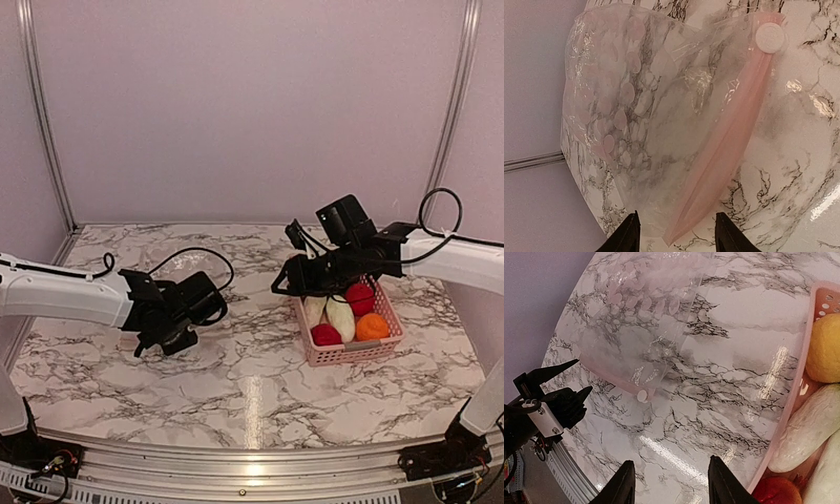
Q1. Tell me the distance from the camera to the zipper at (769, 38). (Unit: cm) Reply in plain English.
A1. 11.3 centimeters or so.

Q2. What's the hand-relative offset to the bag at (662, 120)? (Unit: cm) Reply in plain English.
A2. Approximately 1.6 centimeters to the left, 1.4 centimeters up and 12.2 centimeters forward.

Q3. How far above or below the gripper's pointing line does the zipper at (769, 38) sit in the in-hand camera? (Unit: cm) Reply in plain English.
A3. I'd say 10.5 centimeters up.

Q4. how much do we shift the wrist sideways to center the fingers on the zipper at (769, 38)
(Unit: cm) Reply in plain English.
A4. Close to 7.3 centimeters to the right.

